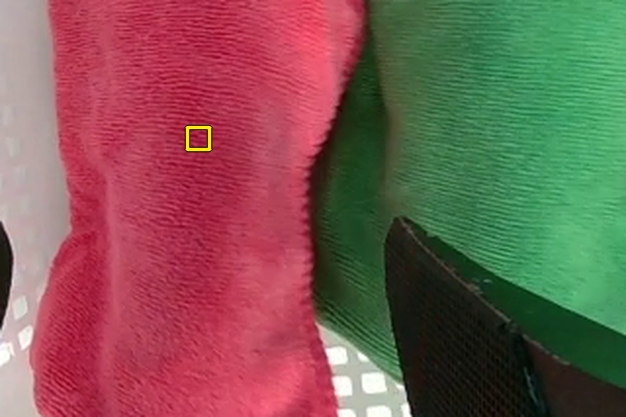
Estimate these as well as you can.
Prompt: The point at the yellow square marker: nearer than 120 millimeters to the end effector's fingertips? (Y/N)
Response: Y

